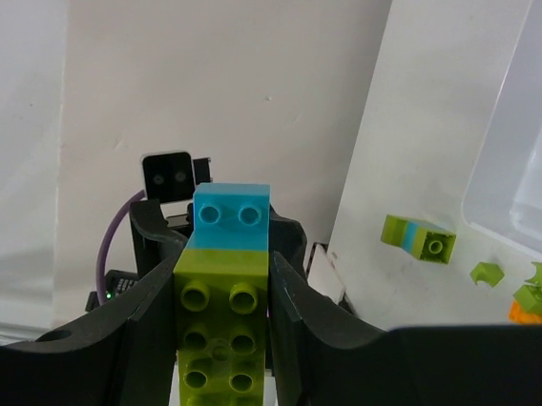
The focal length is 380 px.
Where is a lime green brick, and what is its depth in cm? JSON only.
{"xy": [528, 294], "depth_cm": 25.8}
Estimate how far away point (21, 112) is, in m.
0.729
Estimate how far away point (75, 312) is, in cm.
83.4
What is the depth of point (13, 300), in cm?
85.8
